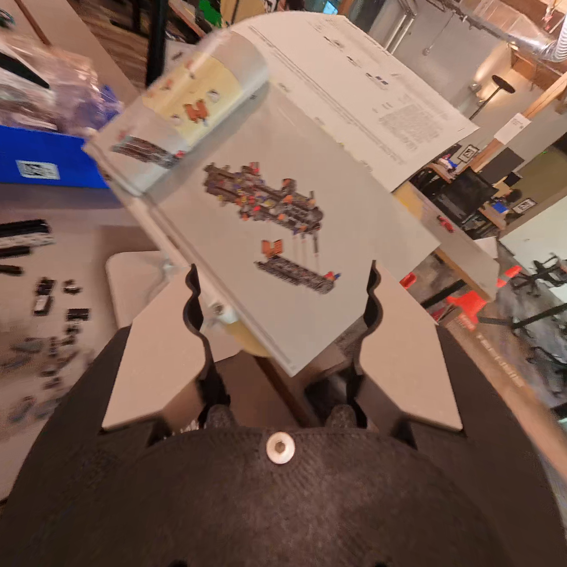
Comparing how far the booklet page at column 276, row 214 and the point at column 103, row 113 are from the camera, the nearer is the booklet page at column 276, row 214.
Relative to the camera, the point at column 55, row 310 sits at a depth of thirty-one centimetres.
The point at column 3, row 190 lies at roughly thirty-seven centimetres from the camera.
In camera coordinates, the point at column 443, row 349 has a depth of eight centimetres.
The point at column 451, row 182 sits two hundred ninety-six centimetres from the camera.
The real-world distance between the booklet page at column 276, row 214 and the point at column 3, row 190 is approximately forty-five centimetres.
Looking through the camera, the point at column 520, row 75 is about four hundred seventy-nine centimetres away.
